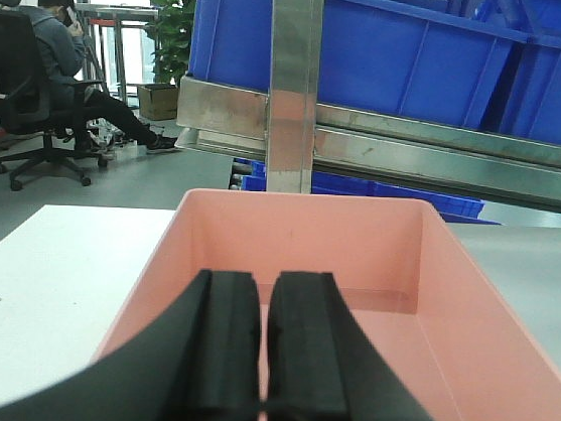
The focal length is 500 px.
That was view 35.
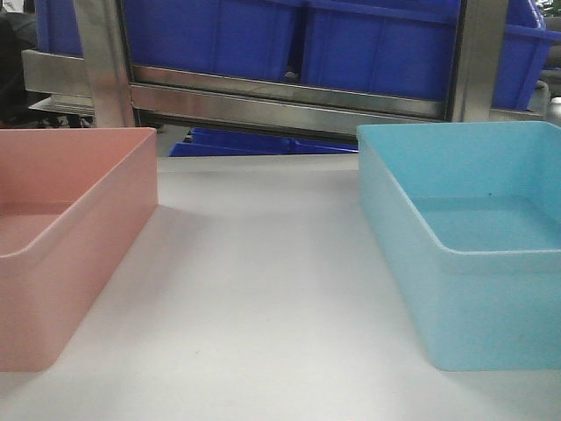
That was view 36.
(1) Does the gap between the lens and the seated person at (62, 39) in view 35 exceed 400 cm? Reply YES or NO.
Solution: NO.
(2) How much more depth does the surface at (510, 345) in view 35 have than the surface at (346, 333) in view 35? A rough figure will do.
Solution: ~22 cm.
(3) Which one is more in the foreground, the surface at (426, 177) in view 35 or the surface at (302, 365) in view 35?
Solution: The surface at (302, 365) in view 35.
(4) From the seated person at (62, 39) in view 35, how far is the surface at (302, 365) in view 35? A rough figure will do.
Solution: ~269 cm.
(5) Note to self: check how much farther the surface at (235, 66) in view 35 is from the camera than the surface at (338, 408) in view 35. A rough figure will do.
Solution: ~63 cm.
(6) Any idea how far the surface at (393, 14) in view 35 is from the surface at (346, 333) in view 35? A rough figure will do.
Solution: ~68 cm.
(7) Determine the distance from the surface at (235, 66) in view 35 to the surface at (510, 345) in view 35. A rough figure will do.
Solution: ~53 cm.
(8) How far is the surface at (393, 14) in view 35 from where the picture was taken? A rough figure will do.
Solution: ~69 cm.
